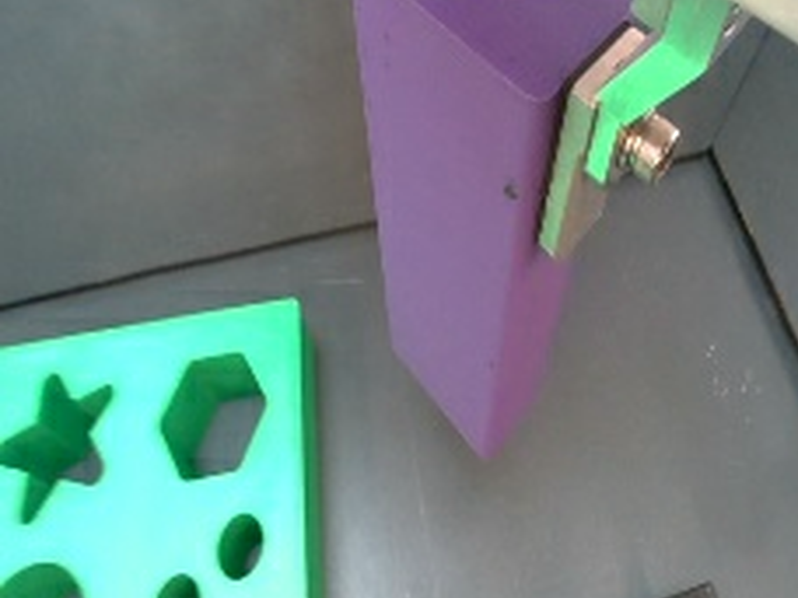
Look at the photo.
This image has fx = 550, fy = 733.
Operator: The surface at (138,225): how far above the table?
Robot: 2.5 centimeters
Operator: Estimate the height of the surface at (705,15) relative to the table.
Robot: 26.2 centimeters
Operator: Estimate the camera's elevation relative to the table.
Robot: 32.0 centimeters
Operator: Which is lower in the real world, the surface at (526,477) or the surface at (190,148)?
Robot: the surface at (526,477)
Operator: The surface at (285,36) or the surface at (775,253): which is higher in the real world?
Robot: the surface at (285,36)
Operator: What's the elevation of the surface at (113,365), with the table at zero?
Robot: 4.9 centimeters
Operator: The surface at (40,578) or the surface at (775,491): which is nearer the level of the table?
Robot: the surface at (775,491)
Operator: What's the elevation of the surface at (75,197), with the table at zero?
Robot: 3.9 centimeters
